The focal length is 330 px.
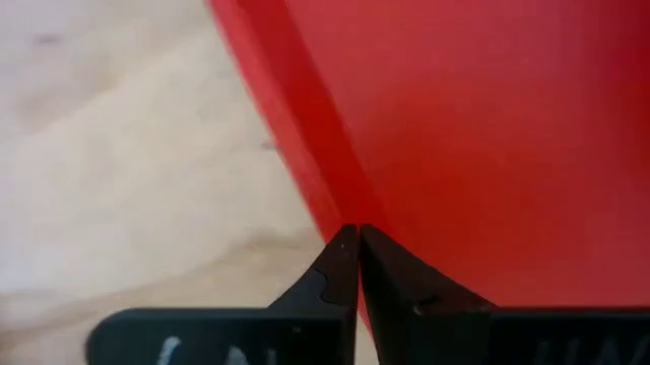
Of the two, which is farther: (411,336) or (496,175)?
(496,175)

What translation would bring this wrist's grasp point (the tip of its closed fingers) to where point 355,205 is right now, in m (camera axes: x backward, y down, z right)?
(-0.022, -0.011, 0.001)

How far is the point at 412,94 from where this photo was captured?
0.408ft

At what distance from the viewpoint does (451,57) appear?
0.120m

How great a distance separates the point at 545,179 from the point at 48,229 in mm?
232

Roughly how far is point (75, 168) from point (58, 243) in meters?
0.043

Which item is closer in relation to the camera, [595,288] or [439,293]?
[439,293]

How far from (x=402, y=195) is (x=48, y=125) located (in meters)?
0.173

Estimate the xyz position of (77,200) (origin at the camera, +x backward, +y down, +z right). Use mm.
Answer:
(-163, 7, -125)

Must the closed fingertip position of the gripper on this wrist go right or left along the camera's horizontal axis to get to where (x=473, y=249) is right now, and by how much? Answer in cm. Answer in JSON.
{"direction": "right", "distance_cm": 4.7}

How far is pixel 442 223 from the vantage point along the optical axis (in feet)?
0.423

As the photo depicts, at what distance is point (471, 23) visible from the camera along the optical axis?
0.117 m

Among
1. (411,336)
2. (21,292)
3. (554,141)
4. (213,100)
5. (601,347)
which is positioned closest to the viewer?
(601,347)

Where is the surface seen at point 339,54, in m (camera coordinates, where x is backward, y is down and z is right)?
(-0.127, -0.051, 0.005)

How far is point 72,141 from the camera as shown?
0.519 ft

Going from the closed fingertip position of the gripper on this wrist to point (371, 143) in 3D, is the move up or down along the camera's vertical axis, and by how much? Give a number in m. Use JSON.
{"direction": "up", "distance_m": 0.036}

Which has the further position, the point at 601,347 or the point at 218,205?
the point at 218,205

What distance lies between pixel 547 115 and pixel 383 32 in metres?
0.067

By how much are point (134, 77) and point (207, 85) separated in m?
0.036

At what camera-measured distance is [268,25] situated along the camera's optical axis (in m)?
0.127

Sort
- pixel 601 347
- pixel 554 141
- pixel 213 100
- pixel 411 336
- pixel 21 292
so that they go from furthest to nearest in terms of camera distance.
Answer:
pixel 21 292, pixel 213 100, pixel 554 141, pixel 411 336, pixel 601 347

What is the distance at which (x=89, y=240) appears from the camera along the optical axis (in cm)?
16.5

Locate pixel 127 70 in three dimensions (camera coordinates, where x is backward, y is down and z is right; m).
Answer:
(-0.147, -0.052, -0.090)

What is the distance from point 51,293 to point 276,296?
128 millimetres

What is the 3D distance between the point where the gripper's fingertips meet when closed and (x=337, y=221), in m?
0.024

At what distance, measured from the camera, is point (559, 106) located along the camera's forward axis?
116 mm

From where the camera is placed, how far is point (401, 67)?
124 millimetres
